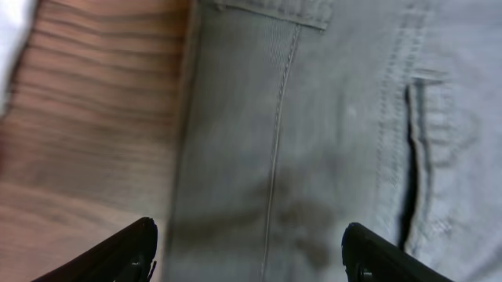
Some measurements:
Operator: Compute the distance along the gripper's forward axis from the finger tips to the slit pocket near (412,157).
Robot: 0.056 metres
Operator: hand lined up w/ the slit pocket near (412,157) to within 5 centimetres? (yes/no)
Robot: No
